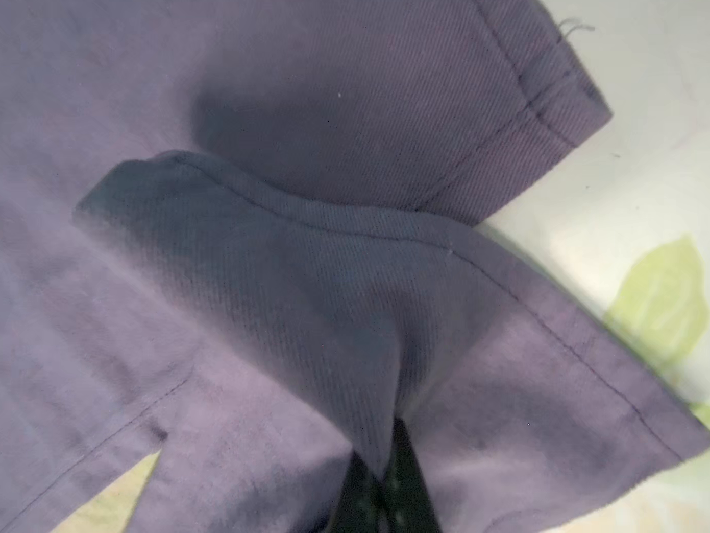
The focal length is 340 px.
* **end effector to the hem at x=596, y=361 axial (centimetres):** 3.2
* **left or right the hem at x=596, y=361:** right
